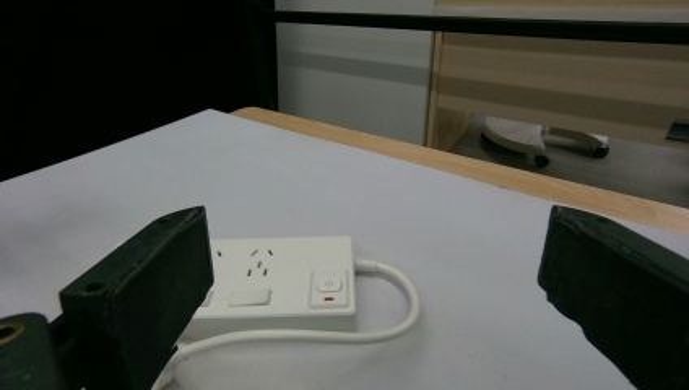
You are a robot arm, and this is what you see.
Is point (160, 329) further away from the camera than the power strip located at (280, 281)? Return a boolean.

False

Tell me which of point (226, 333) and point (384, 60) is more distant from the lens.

Point (384, 60)

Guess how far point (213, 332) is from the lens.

Approx. 250 millimeters

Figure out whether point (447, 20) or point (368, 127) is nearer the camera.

Point (447, 20)

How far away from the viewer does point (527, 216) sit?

Approx. 369 millimeters

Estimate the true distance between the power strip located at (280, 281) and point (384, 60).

Approx. 1430 millimeters

